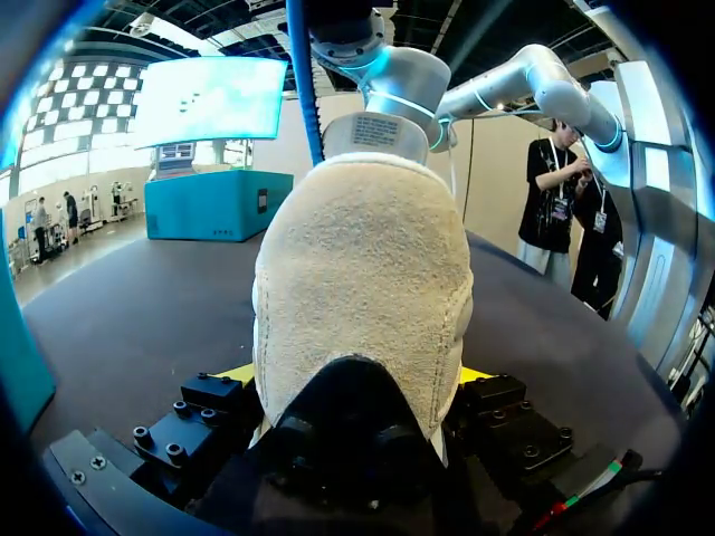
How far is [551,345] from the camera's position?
0.575ft

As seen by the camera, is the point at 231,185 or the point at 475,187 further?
the point at 475,187

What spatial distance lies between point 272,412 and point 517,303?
321 millimetres

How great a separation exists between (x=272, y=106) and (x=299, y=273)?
1721 mm

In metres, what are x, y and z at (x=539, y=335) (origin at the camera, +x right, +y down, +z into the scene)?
(0.200, 0.068, 0.194)

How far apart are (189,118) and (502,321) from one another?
1.737 meters

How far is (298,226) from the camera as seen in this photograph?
0.073m

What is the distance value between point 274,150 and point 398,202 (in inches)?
110.15

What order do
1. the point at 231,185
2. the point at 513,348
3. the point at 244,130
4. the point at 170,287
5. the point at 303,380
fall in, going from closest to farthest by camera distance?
the point at 303,380
the point at 513,348
the point at 170,287
the point at 231,185
the point at 244,130

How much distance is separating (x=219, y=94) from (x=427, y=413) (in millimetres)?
1760

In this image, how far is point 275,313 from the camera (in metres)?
0.072

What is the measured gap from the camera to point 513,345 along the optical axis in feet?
0.591

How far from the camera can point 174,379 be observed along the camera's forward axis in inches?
4.43

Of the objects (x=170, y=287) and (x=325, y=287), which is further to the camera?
(x=170, y=287)

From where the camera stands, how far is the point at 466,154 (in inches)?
72.15

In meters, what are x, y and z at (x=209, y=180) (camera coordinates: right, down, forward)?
(-0.281, -0.180, 0.367)

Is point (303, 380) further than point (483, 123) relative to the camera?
No

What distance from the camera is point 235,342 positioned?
0.163 m

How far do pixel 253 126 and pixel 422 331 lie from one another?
1678mm

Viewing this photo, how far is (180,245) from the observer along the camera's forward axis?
381 millimetres

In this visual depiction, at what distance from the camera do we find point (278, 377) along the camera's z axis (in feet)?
0.226

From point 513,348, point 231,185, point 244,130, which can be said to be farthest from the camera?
point 244,130

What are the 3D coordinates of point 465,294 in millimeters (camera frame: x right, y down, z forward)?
(38, 7, 75)
